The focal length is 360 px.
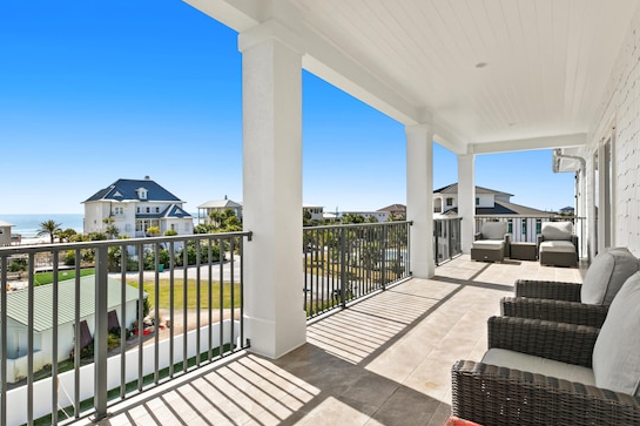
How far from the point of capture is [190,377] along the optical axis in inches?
94.9

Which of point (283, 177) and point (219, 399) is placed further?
point (283, 177)

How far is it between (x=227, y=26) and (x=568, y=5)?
2801 millimetres

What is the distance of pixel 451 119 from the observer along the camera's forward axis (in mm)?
6501

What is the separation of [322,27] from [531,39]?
82.0 inches

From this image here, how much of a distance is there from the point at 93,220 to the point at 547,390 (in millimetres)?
7629

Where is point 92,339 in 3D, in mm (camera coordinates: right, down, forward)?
(-1313, 734, 2103)

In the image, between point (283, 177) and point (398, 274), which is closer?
point (283, 177)

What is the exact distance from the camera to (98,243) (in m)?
1.96

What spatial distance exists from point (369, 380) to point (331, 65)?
2.83 metres

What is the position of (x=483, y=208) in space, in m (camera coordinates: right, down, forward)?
(7.58, -0.21, 16.43)

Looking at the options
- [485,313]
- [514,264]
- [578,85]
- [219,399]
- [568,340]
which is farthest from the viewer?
[514,264]

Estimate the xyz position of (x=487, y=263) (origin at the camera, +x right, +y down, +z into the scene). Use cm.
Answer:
(348, 105, 731)

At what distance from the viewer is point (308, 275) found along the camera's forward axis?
12.3ft

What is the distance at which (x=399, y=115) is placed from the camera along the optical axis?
208 inches

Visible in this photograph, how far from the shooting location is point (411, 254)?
233 inches

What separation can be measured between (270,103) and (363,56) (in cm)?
163

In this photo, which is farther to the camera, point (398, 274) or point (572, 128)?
point (572, 128)

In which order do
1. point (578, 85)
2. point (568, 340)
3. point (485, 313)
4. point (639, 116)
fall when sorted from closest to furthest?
point (568, 340)
point (639, 116)
point (485, 313)
point (578, 85)

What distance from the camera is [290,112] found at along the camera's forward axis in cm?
296

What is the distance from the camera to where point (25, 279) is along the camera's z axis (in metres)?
1.79

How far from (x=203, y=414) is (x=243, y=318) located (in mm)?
1025

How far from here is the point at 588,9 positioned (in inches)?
118
